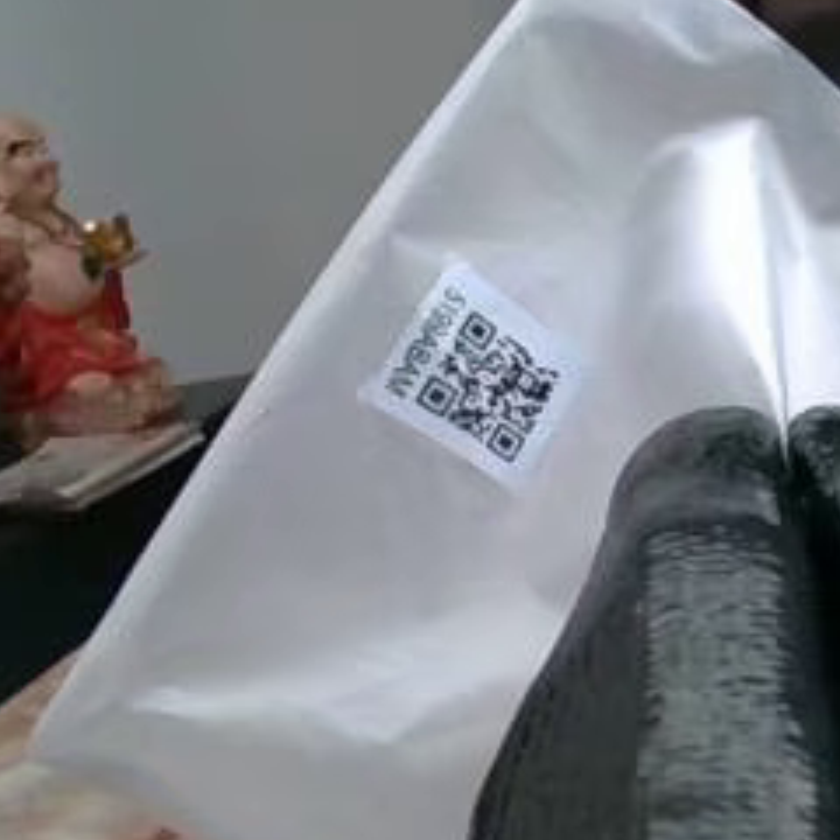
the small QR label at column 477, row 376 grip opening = 15 millimeters.
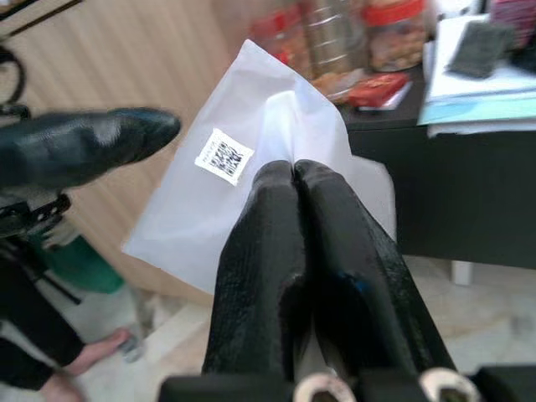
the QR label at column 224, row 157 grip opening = 15 millimeters.
